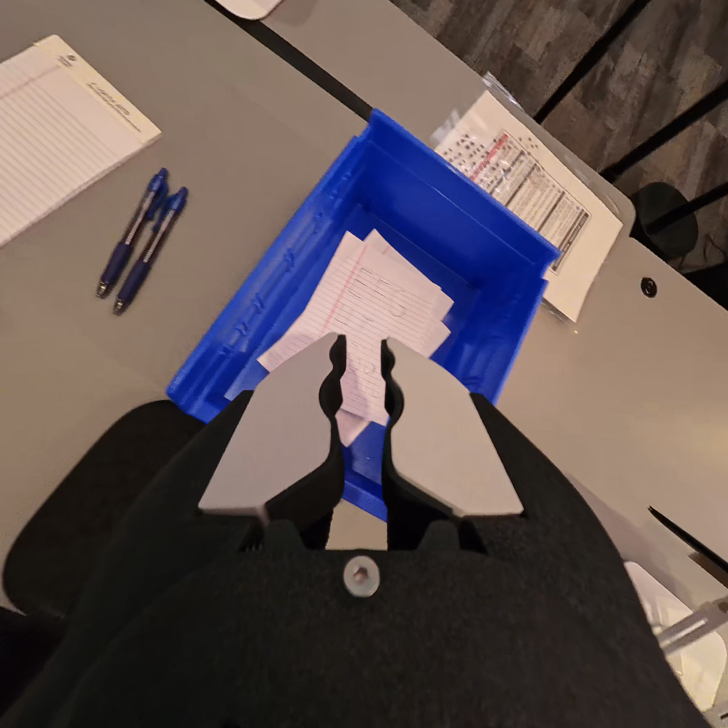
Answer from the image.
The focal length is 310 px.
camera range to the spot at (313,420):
83 mm
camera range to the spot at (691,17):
1827 mm
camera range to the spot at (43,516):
235 mm
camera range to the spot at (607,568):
54 mm
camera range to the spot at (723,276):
642 mm
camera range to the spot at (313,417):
83 mm
